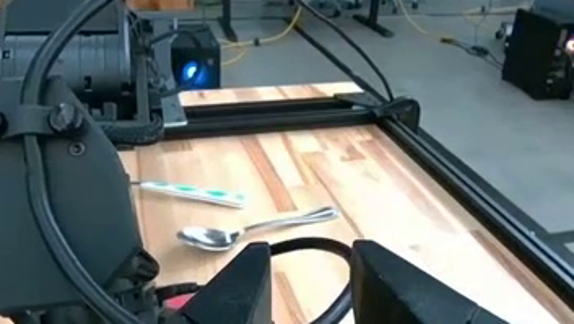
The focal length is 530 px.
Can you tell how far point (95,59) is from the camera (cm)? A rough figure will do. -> The depth is 25cm.
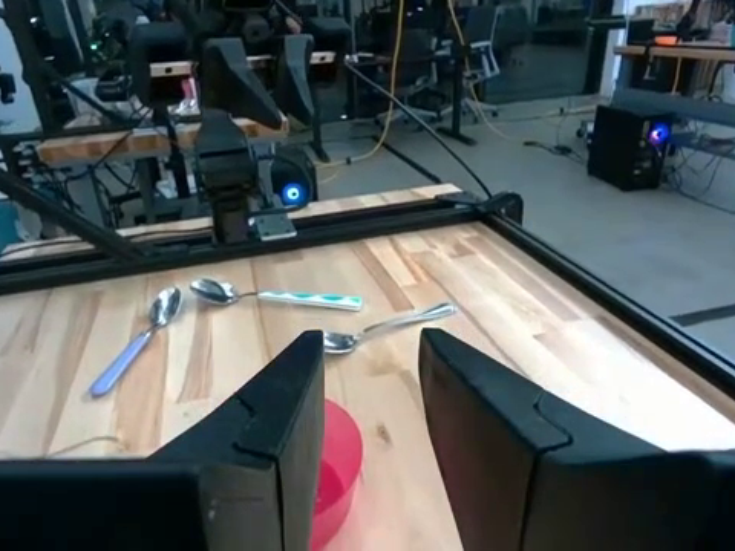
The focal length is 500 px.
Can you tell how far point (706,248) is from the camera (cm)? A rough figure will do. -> The depth is 260cm.
